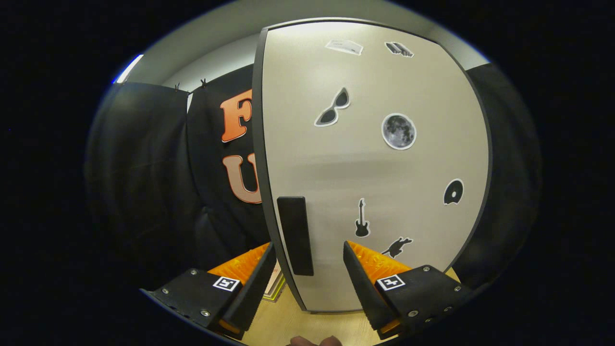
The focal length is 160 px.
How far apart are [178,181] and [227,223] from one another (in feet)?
1.377

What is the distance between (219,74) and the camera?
0.676 meters

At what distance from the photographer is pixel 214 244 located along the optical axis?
0.778 metres

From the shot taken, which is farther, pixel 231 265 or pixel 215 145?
pixel 215 145

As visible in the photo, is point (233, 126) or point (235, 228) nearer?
point (233, 126)

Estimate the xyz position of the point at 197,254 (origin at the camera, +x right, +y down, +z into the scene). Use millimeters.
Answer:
(-713, 541, 681)

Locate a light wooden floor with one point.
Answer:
(283, 319)

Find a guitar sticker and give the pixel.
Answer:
(362, 218)

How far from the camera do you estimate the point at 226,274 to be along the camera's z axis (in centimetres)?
7.7

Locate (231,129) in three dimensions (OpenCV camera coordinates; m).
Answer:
(-0.411, -0.292, 0.704)

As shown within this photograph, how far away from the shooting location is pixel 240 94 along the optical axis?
2.165 feet

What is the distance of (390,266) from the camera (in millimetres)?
87

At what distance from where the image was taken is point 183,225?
654mm

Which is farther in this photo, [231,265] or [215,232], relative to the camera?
[215,232]

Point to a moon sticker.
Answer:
(399, 131)

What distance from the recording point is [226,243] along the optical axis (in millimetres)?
830

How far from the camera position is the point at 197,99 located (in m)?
0.710

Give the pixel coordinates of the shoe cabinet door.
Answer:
(375, 168)

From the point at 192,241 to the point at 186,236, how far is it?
0.061 m

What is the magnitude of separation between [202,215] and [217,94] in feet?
2.770

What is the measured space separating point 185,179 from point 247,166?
1.451 feet
